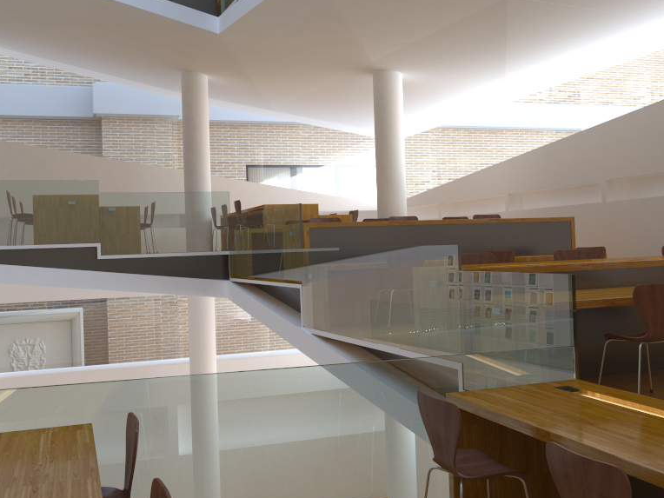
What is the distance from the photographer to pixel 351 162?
50.9 feet

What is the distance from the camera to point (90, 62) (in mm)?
13206

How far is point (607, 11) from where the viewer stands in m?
7.90

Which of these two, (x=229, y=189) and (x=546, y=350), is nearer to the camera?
(x=546, y=350)

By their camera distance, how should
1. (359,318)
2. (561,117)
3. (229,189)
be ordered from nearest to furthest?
(359,318) < (561,117) < (229,189)

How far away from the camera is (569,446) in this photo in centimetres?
282

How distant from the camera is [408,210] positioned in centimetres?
1519

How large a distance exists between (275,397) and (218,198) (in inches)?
258

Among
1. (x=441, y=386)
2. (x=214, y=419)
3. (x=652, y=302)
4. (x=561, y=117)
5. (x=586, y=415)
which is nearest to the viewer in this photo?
(x=586, y=415)

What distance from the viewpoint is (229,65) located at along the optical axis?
11.6 meters

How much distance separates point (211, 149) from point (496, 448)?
1163 centimetres

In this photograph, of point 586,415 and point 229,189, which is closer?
point 586,415

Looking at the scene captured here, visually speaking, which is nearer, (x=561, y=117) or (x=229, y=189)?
(x=561, y=117)

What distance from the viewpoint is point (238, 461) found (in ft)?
11.7

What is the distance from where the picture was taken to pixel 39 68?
1365 cm

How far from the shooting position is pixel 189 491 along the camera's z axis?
3512 mm

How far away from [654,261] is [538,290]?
1.72m

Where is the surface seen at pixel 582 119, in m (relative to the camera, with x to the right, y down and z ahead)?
(3.22, -1.66, 9.81)

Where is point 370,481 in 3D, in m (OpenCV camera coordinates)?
(0.19, 1.11, 3.73)

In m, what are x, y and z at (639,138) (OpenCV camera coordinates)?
(3.49, -1.25, 8.67)

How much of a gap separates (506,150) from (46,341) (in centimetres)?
851

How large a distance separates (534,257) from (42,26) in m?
7.98

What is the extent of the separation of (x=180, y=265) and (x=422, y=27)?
427 cm
